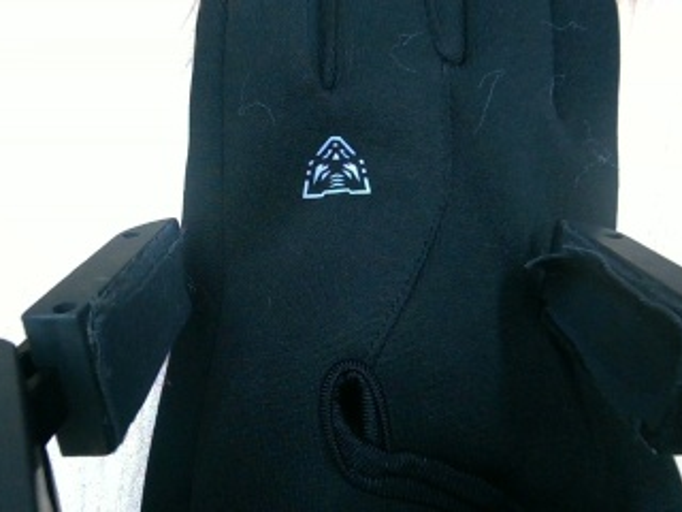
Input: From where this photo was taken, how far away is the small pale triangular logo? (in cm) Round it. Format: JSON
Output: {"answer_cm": 10}
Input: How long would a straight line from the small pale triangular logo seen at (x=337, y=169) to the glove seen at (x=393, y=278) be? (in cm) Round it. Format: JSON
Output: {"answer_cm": 3}
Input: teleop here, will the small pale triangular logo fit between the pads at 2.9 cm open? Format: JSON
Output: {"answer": true}
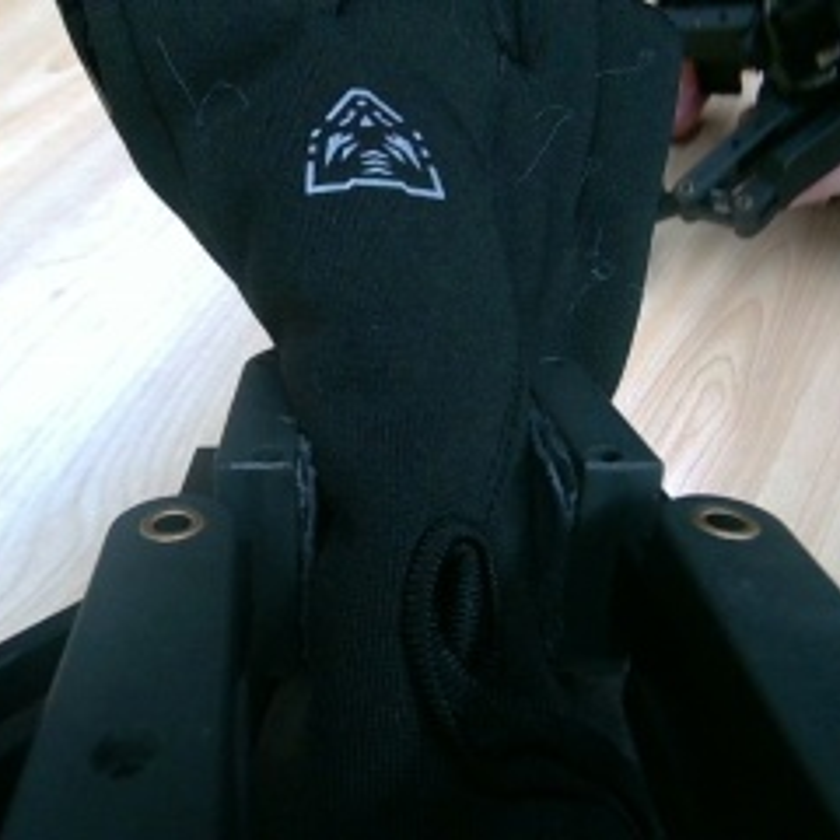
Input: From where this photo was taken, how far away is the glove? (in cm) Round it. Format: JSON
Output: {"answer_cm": 9}
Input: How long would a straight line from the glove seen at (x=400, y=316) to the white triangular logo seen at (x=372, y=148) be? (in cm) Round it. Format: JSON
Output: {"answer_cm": 2}
